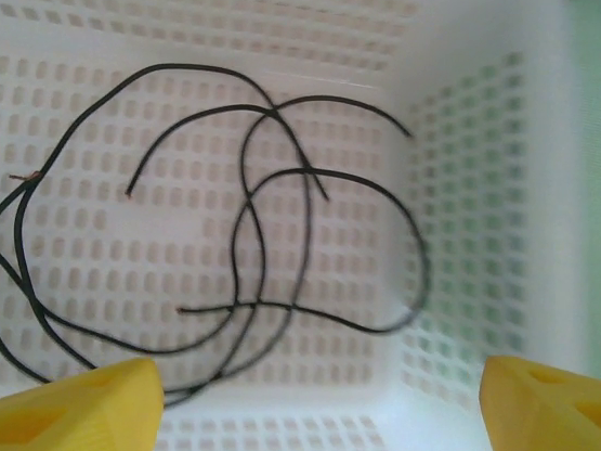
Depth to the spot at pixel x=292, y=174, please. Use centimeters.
Maybe 24.7 cm.
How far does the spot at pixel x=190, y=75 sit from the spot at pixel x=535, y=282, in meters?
Roughly 0.204 m in a straight line.
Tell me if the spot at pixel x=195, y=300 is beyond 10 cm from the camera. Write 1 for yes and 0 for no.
1
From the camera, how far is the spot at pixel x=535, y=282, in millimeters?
I'd estimate 167 mm.
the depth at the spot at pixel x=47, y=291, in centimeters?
Somewhere near 22.1 cm.
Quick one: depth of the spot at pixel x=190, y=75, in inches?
9.5 in.
